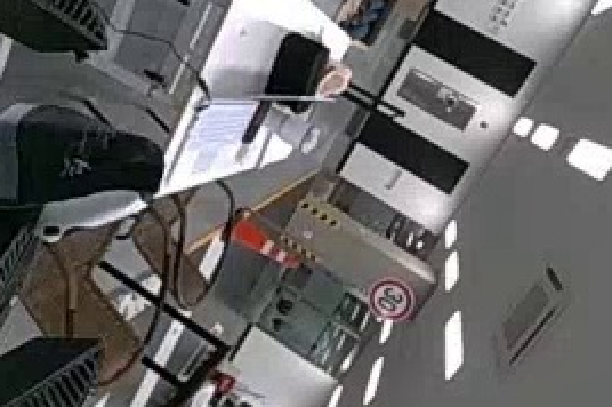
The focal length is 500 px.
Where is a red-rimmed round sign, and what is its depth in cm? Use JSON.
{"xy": [391, 293], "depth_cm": 487.2}
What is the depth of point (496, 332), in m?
4.475
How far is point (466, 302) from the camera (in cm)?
578.1
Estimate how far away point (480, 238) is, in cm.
686.4
